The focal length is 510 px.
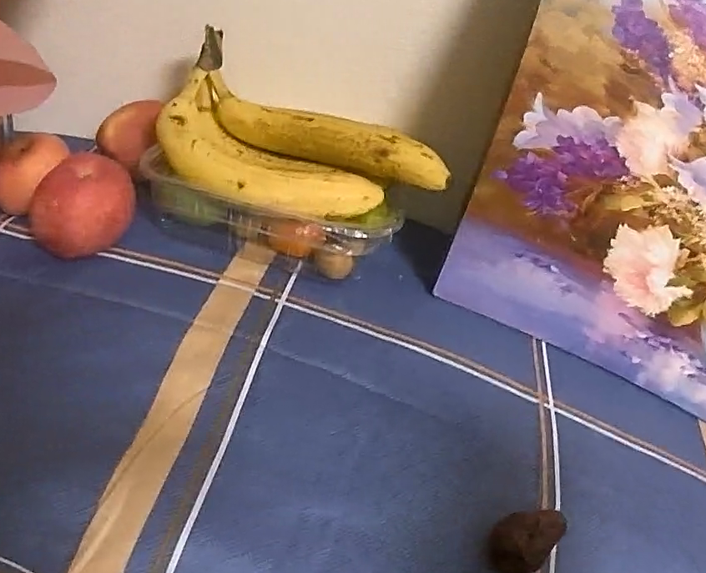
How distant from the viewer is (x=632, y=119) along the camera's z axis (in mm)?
317

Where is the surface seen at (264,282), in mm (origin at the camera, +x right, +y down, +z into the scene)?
(-61, -4, 356)

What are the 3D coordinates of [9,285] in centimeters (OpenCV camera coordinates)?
(-23.2, -1.5, 29.7)

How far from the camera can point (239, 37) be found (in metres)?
0.38

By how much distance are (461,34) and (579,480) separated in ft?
1.11

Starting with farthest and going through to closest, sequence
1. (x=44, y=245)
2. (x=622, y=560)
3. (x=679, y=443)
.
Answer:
1. (x=679, y=443)
2. (x=44, y=245)
3. (x=622, y=560)

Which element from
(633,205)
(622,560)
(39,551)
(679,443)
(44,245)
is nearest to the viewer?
(39,551)

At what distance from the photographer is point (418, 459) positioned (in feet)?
0.91

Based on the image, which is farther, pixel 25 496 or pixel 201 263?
pixel 201 263

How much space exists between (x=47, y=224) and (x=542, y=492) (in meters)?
0.37

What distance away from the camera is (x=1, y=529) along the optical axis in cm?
18.0

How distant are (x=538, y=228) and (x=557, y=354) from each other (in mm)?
105

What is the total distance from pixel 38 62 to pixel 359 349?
0.27m

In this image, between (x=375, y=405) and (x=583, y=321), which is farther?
(x=583, y=321)

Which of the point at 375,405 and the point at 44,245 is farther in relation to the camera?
the point at 44,245

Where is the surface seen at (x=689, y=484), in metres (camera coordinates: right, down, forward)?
(0.285, 0.135, 0.334)

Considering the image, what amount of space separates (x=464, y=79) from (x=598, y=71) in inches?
4.53

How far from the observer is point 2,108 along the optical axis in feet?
0.73

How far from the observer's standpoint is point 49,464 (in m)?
0.21

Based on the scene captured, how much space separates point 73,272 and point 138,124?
0.13m

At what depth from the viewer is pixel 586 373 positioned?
390mm

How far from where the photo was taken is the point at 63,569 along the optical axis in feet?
0.58

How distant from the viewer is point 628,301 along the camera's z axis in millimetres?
374
